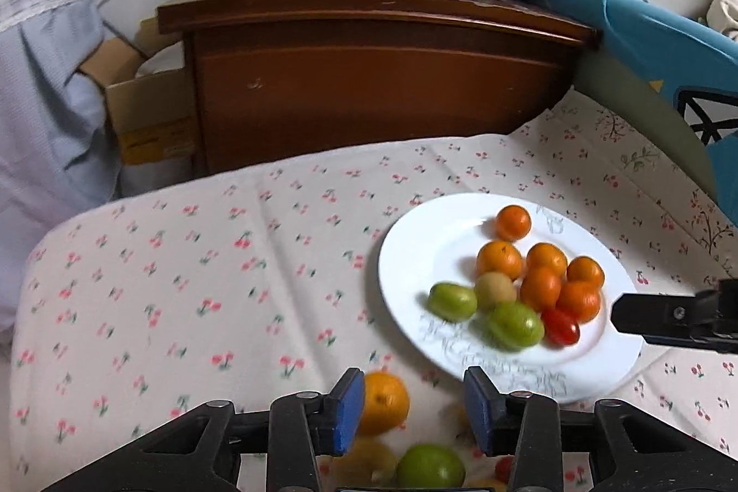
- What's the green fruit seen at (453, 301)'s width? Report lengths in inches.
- ~1.3 in
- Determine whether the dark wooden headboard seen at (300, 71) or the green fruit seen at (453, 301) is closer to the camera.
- The green fruit
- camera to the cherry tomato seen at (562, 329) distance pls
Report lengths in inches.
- ~10.1 in
